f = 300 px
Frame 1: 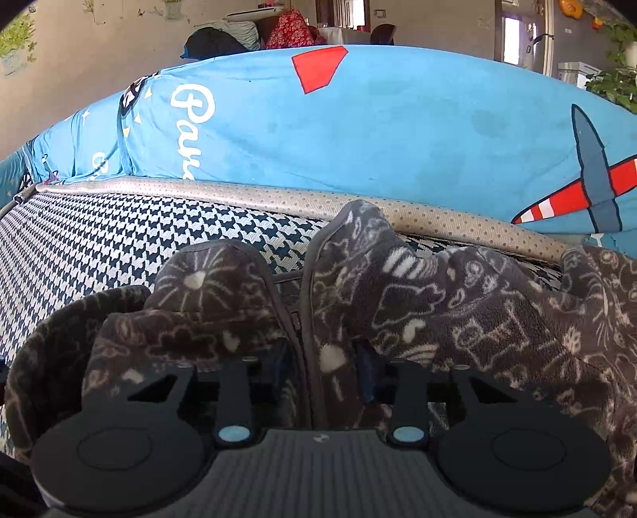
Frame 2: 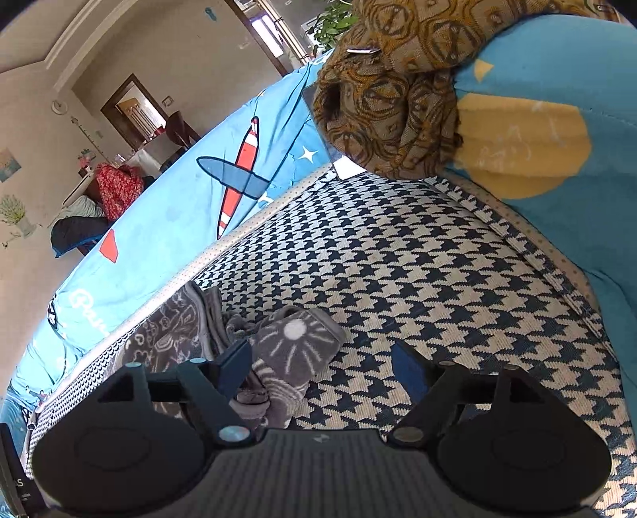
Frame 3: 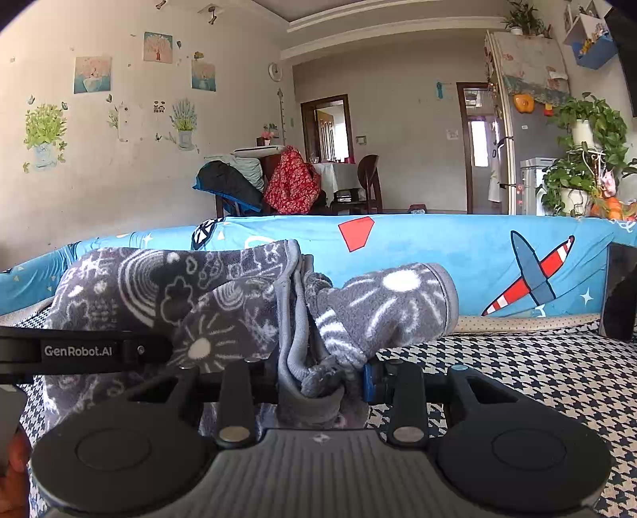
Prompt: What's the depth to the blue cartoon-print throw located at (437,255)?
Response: 44.7 centimetres

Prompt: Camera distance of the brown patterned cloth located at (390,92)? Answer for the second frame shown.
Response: 18.8 centimetres

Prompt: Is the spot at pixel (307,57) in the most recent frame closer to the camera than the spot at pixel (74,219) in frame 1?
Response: no

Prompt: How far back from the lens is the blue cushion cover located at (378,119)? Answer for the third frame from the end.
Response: 24.9 centimetres

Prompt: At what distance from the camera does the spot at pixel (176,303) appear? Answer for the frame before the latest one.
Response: 29.1 centimetres

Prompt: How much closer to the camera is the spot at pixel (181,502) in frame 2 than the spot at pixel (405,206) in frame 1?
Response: 23.2 centimetres

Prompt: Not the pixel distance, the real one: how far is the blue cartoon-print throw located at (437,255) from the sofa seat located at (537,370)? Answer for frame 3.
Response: 23.7 centimetres

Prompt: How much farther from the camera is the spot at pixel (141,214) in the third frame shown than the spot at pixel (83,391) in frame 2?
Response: 134.4 centimetres

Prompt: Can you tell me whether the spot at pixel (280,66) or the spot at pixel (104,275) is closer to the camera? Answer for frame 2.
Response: the spot at pixel (104,275)

